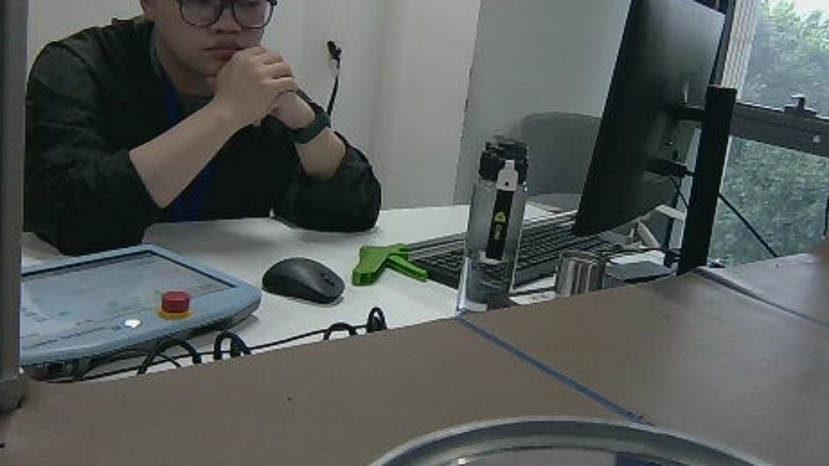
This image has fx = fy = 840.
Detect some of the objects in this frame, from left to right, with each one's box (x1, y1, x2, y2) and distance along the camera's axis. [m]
teach pendant tablet: [20, 245, 261, 367], 0.885 m
black computer mouse: [263, 257, 345, 304], 1.061 m
green clamp: [352, 243, 428, 286], 1.197 m
black keyboard: [408, 214, 622, 288], 1.449 m
clear water bottle: [457, 137, 527, 313], 1.032 m
metal cup: [554, 250, 606, 297], 0.984 m

